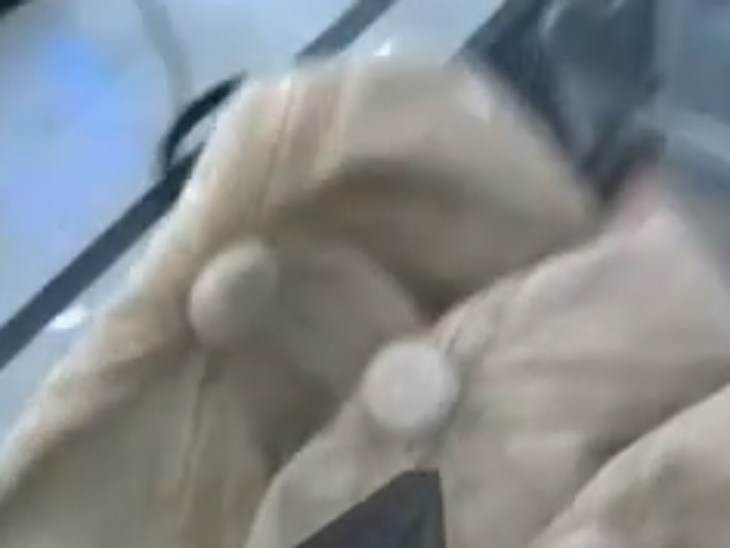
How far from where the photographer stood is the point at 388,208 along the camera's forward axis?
17.2 cm

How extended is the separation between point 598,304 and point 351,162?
4.7 cm

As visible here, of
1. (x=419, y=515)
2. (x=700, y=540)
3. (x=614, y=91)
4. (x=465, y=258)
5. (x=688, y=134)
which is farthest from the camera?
(x=614, y=91)

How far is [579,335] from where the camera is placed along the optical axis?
163 mm

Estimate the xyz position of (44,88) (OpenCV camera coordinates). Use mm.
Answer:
(-594, -350, 2065)

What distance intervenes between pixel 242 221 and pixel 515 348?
0.047 meters

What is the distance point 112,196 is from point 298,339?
5.586 feet

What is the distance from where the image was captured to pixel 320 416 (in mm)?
167

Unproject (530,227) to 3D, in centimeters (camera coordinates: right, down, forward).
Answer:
(3.1, -0.9, 18.4)

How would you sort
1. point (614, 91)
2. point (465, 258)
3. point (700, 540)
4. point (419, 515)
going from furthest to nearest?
point (614, 91)
point (465, 258)
point (700, 540)
point (419, 515)

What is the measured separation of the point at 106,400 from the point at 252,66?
181.9 cm

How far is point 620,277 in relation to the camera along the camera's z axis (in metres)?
0.168

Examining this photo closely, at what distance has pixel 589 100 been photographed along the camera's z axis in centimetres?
33.6

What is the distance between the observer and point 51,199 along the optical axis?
73.18 inches

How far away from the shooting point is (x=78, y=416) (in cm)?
15.6

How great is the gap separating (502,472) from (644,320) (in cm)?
3.5

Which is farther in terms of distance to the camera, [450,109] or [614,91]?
[614,91]

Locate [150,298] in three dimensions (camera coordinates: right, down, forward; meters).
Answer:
(-0.031, 0.004, 0.157)

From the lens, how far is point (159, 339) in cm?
15.8

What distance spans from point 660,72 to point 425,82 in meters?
0.161

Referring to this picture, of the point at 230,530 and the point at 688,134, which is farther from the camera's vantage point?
the point at 688,134

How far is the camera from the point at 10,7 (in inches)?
89.35

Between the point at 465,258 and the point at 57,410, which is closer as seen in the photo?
the point at 57,410
